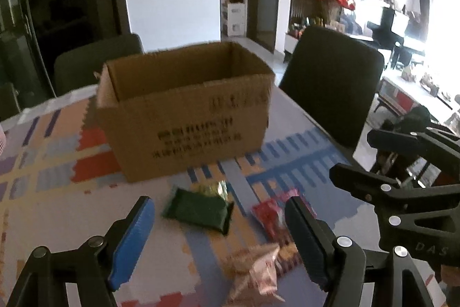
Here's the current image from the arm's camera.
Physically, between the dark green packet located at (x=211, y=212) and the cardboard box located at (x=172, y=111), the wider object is the cardboard box.
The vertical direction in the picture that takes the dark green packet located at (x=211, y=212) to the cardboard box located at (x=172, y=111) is up.
